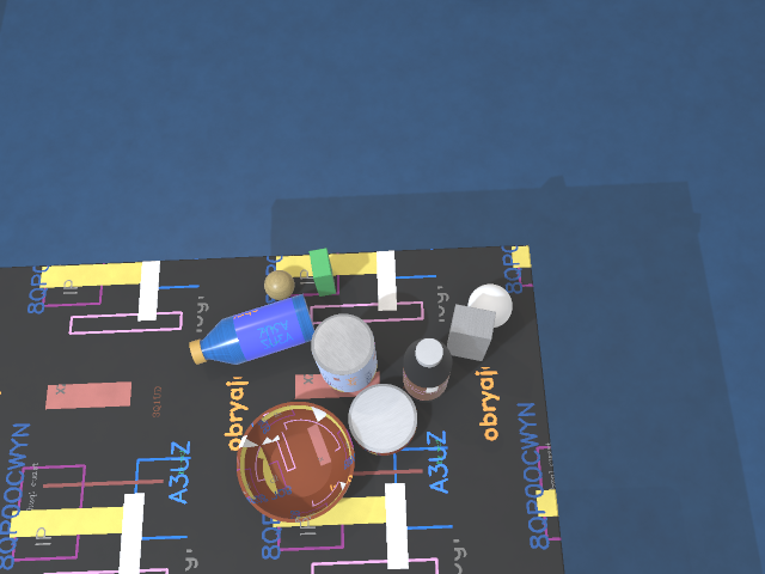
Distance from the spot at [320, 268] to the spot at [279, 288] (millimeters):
71
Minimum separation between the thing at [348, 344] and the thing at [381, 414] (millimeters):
7
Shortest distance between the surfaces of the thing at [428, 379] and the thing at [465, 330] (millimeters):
16
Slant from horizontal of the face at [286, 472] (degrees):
0
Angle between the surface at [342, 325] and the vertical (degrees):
90
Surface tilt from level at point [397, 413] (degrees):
0
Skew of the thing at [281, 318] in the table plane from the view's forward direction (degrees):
76
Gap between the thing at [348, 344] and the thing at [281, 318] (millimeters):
11
